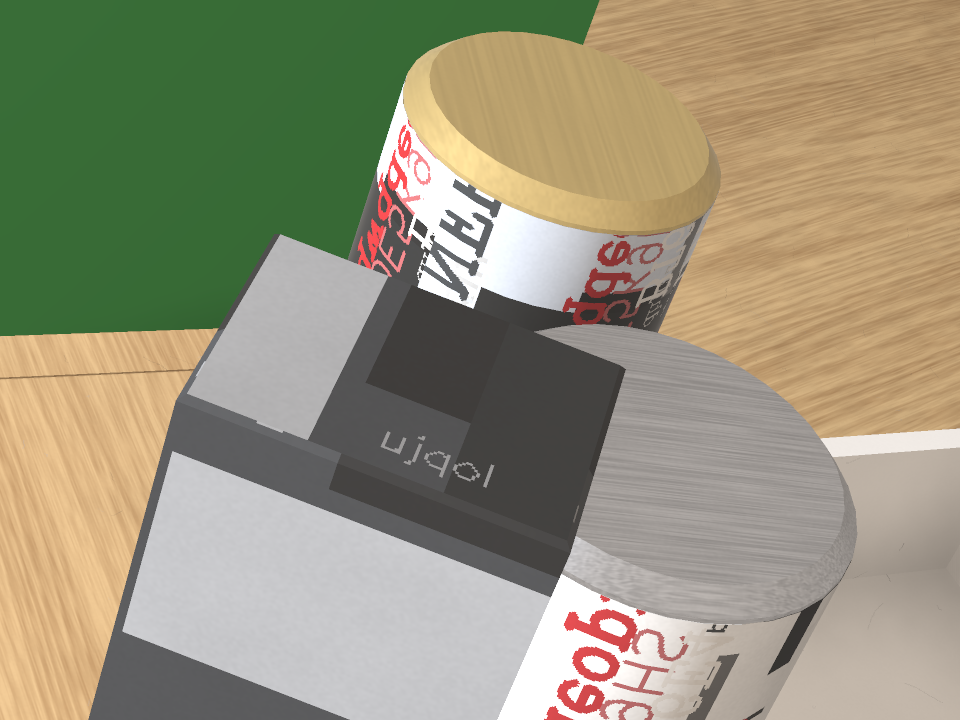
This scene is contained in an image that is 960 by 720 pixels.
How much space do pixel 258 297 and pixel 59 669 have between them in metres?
0.219

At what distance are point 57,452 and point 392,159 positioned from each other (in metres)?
0.119

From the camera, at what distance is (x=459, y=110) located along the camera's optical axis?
423 millimetres

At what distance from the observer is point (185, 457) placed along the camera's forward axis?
23.6 centimetres

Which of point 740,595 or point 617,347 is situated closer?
point 740,595

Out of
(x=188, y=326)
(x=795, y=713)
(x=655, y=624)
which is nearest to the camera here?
(x=655, y=624)

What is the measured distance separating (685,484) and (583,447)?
131 mm

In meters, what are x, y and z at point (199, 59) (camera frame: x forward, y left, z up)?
(0.858, 0.109, 0.117)

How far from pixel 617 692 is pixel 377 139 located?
24.69 inches

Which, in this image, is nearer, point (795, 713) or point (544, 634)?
point (544, 634)

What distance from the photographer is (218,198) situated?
3.020ft

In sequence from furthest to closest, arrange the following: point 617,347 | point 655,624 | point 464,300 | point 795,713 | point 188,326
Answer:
point 188,326 → point 795,713 → point 464,300 → point 617,347 → point 655,624

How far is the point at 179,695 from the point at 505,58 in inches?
8.52

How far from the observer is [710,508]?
1.213ft

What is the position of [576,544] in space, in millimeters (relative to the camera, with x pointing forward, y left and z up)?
(354, -15, -30)

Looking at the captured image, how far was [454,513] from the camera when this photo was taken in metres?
0.232

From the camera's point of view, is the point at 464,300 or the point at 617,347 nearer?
the point at 617,347

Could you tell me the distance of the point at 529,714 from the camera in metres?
0.370

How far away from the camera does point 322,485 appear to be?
0.767 feet

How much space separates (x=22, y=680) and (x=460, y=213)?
0.427 ft

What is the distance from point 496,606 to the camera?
0.780ft

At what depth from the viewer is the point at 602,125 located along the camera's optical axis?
0.434m

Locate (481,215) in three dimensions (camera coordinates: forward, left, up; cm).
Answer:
(41.4, 0.0, 2.7)
